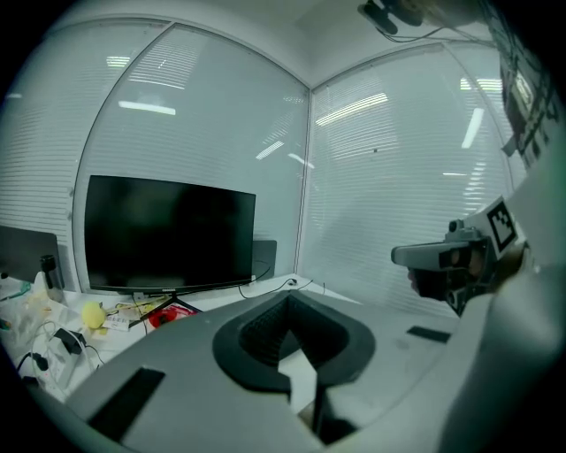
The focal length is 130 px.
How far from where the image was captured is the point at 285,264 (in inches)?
35.31

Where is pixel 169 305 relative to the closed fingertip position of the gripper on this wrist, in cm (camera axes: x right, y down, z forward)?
(-44.3, 24.7, 25.5)

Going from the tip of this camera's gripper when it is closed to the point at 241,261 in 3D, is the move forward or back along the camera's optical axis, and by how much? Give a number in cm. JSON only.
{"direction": "forward", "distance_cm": 38.3}

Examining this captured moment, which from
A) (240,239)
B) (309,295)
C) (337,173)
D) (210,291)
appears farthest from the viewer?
(337,173)

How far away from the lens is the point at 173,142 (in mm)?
421

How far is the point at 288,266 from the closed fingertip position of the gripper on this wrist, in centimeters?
84.1

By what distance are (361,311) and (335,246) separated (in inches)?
28.81

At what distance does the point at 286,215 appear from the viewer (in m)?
0.86

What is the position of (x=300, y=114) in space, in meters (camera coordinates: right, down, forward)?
(0.120, -0.870, 0.862)

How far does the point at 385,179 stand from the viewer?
0.54 meters

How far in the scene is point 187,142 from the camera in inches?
17.99

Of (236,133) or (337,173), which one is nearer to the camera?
(236,133)

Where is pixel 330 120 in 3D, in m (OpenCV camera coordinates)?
(0.319, -0.741, 0.771)

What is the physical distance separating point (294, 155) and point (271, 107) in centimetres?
35.8

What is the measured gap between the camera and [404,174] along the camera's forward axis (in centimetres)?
47.4

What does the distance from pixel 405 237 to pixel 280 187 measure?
71.9 centimetres

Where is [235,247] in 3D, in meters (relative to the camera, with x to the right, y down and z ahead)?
(-0.182, 0.079, 0.476)

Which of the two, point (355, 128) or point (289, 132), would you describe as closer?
point (355, 128)

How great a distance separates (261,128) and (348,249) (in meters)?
0.85

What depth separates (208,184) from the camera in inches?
21.59

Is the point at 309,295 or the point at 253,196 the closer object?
the point at 309,295

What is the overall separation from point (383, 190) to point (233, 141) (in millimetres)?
786

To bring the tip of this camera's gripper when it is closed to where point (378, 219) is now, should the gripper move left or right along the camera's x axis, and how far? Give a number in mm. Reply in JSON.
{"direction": "right", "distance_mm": 447}

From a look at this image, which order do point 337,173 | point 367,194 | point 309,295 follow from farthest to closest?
point 337,173 → point 367,194 → point 309,295

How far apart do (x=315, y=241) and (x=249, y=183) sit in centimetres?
53.2

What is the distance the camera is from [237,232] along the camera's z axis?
478mm

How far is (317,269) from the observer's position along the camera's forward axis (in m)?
0.83
